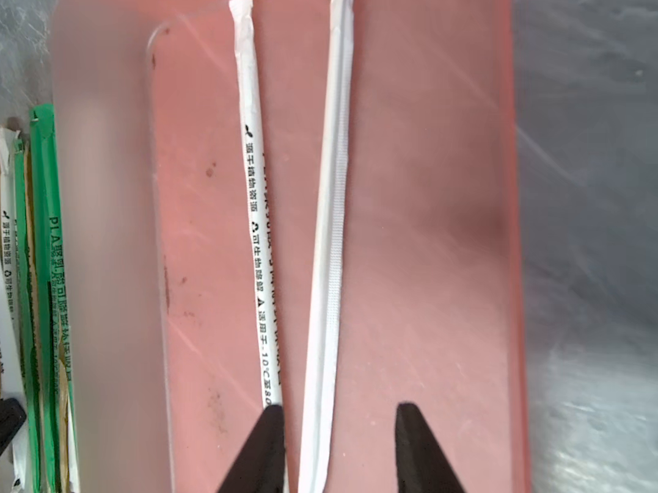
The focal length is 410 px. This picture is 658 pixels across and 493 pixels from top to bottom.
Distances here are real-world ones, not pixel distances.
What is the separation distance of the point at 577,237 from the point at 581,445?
2.28 inches

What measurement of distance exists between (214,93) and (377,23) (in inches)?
3.20

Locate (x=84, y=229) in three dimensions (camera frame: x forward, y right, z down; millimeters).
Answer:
(190, -111, -8)

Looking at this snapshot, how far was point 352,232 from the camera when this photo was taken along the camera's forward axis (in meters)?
0.154

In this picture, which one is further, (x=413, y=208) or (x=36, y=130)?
(x=36, y=130)

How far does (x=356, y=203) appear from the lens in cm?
15.1

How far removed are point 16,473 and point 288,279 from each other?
27.5 cm

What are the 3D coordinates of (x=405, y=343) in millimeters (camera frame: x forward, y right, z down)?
(149, 27, 31)

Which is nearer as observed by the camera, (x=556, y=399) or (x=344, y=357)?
(x=556, y=399)

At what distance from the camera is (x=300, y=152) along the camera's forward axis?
161 millimetres

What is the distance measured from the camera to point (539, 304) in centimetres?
12.6

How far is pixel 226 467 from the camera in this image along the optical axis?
0.679 feet

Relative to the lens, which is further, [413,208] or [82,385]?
[82,385]

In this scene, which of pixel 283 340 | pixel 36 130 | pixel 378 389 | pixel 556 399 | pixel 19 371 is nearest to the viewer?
pixel 556 399

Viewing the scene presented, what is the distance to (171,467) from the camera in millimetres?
231

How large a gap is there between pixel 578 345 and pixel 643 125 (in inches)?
2.39

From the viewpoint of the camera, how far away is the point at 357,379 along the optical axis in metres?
0.161

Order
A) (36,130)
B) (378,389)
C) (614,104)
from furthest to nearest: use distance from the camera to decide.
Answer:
(36,130) > (378,389) > (614,104)

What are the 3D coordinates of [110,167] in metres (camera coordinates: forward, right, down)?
(0.196, -0.103, -0.036)

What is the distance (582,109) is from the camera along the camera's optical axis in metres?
0.112

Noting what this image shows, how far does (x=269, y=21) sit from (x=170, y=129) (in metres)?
0.074

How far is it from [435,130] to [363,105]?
0.028 metres

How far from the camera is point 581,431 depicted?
126mm
